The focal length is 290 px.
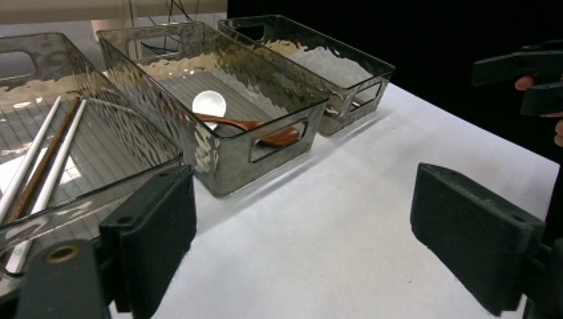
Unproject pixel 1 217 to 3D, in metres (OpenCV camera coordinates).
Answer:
(-0.217, 0.045, 0.223)

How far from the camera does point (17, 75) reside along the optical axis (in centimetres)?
33.5

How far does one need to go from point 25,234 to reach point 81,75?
24.3 cm

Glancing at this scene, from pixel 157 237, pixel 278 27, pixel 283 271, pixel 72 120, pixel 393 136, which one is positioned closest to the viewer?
pixel 157 237

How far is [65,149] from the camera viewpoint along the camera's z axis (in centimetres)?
29.1

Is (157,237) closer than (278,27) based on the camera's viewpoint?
Yes

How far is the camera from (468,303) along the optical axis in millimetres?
254

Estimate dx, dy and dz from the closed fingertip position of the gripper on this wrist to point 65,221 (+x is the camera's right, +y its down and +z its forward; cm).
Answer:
(-14.0, 3.0, 5.9)

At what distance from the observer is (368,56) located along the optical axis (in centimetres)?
47.2

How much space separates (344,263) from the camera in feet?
0.855

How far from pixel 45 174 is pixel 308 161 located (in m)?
0.269

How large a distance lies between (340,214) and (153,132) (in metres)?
0.199

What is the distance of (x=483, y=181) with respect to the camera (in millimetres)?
398

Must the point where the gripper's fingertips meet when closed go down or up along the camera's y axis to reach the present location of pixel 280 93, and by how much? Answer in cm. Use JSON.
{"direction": "up", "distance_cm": 9.5}

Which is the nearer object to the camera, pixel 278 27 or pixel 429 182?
pixel 429 182

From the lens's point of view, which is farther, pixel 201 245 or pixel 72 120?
pixel 72 120

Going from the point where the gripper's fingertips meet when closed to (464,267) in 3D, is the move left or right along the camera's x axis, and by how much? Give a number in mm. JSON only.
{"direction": "right", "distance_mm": 37}

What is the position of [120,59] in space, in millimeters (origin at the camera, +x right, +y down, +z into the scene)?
(-185, -115, 328)

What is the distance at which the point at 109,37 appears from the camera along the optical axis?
36.6 cm

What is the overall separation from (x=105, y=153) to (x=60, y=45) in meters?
0.151

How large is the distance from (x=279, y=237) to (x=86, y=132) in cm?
24.4

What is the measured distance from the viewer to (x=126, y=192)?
0.639 ft

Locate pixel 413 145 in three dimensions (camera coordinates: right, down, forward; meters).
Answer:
(0.200, -0.021, 0.434)

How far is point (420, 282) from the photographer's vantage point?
26.1 centimetres

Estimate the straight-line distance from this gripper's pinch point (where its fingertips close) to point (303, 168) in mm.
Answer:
234

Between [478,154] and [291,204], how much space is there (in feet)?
1.102

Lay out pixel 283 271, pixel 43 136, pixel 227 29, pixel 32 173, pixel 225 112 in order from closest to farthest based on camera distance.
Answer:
1. pixel 283 271
2. pixel 32 173
3. pixel 43 136
4. pixel 225 112
5. pixel 227 29
